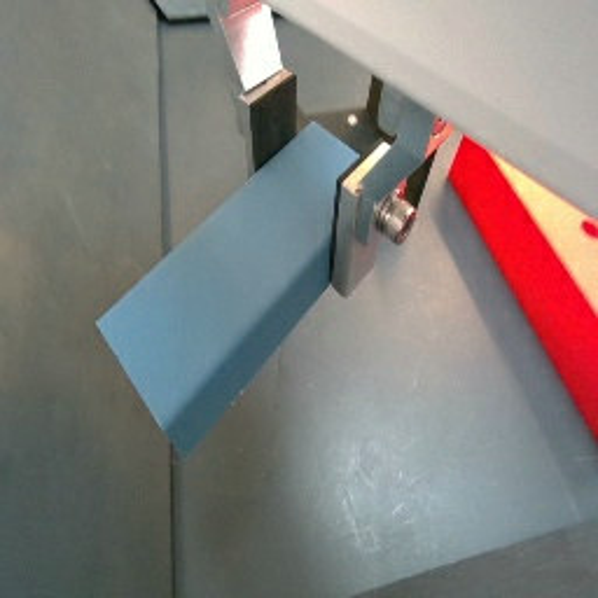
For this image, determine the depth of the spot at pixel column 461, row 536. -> 22.1 centimeters.
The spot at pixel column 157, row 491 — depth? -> 20.9 centimeters.
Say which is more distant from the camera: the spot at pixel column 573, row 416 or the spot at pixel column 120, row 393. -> The spot at pixel column 573, row 416.
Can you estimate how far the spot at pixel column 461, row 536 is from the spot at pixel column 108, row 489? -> 20.5 centimeters.
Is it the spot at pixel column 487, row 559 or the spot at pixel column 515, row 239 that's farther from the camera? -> The spot at pixel column 515, row 239.
